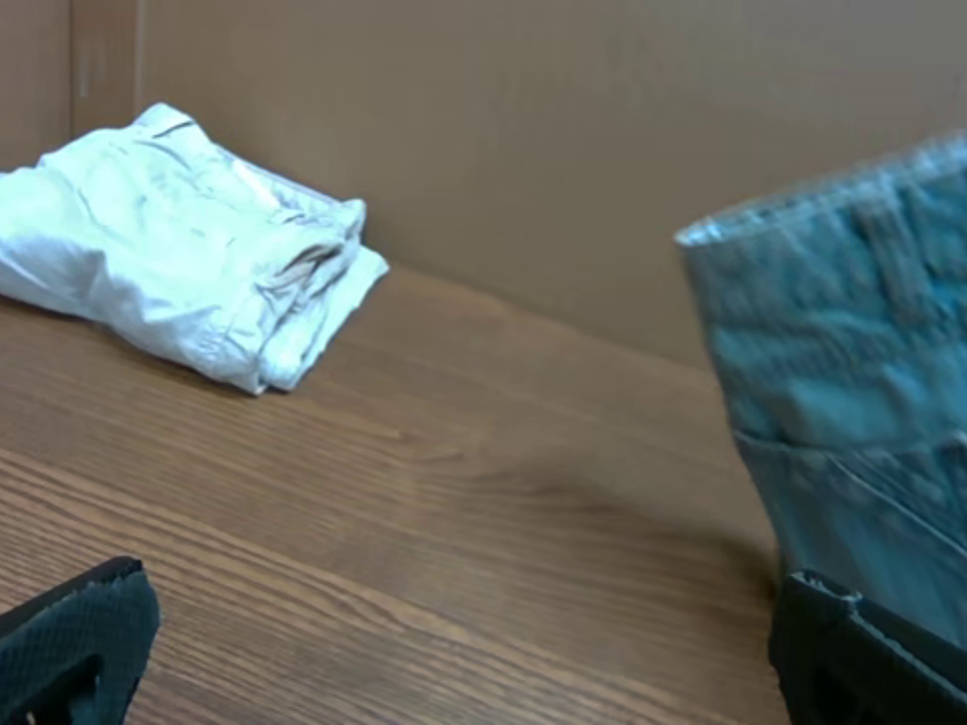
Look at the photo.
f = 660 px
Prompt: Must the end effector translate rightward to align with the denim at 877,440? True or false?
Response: True.

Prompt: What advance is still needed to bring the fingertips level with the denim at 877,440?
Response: Approximately 0.140 m.

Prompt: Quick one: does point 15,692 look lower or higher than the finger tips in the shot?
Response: Lower.

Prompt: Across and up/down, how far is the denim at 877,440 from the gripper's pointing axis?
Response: Right 0.158 m; down 0.063 m.

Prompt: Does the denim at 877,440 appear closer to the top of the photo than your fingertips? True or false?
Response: True.

